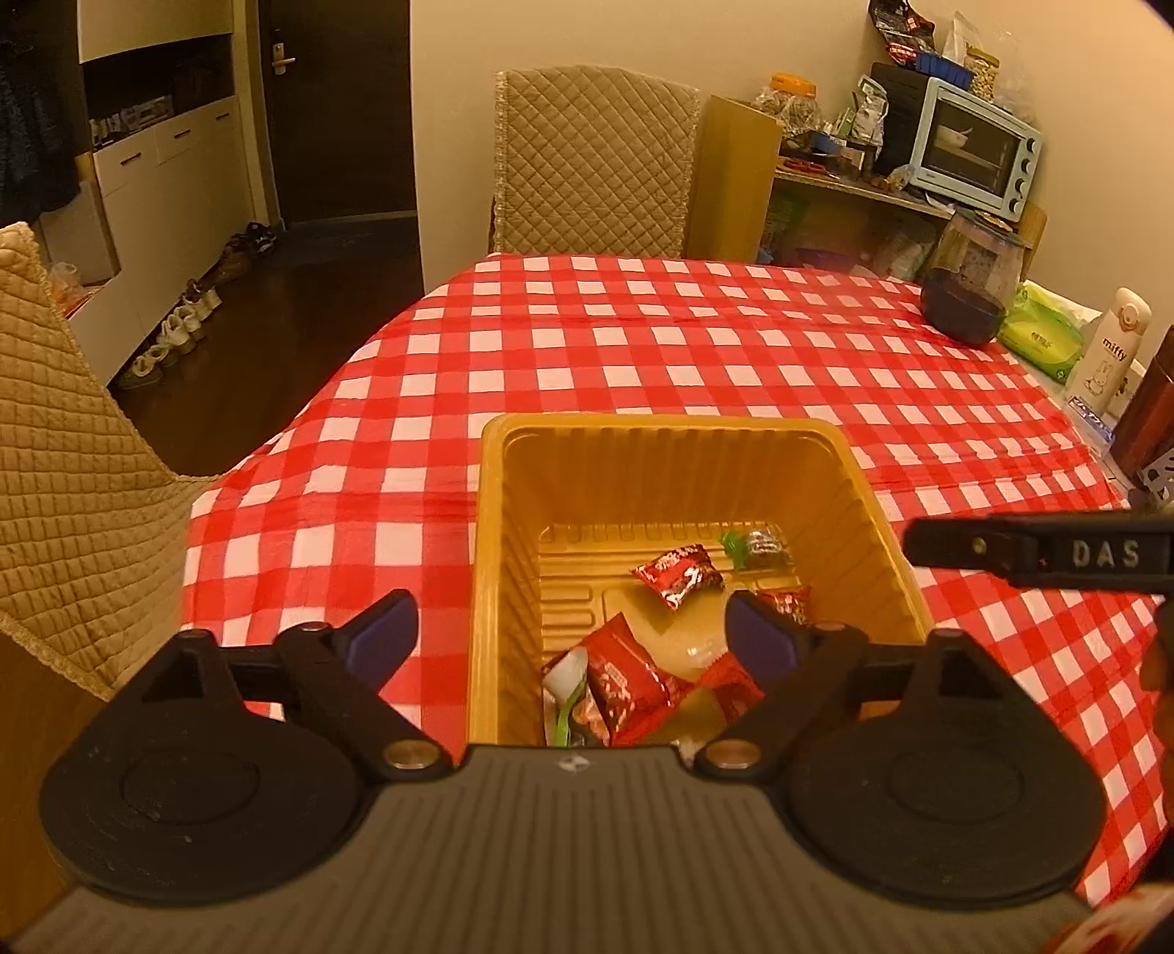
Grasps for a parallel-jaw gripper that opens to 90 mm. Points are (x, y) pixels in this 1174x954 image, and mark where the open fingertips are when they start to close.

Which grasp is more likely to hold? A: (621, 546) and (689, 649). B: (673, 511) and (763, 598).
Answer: A

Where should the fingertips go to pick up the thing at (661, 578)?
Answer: [[657, 548], [707, 611]]

